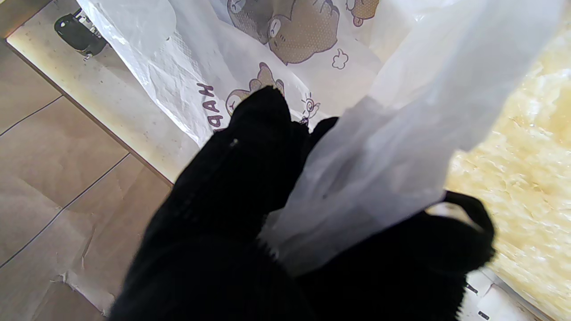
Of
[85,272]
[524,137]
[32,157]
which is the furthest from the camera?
[32,157]

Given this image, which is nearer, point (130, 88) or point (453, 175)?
point (453, 175)

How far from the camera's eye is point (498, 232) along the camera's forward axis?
40.4cm

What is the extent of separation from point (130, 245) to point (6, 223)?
0.750 feet

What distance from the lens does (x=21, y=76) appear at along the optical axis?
0.544m

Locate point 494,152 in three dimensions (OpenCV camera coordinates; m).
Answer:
(0.258, -0.014, 0.295)

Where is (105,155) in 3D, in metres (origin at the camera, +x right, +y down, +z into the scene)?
(-0.373, -0.019, 0.508)

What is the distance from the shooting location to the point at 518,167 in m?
0.287

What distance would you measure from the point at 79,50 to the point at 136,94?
192 millimetres

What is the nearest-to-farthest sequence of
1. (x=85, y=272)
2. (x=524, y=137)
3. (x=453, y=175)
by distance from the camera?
1. (x=524, y=137)
2. (x=453, y=175)
3. (x=85, y=272)

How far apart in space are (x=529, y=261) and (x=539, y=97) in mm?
346

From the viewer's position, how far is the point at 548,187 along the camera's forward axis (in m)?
0.279

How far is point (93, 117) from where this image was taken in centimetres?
53.6

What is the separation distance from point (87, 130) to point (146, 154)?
139 mm

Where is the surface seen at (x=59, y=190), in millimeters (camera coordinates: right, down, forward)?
(-437, 51, 471)

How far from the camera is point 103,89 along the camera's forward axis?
22.19 inches

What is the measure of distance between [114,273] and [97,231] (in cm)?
8.5

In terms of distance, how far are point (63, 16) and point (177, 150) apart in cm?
45.5

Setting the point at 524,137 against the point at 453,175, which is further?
the point at 453,175

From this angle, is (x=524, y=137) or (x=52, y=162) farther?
(x=52, y=162)

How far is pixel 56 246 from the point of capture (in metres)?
0.436

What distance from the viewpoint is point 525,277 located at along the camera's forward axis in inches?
17.65

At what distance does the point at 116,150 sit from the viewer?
0.515 meters
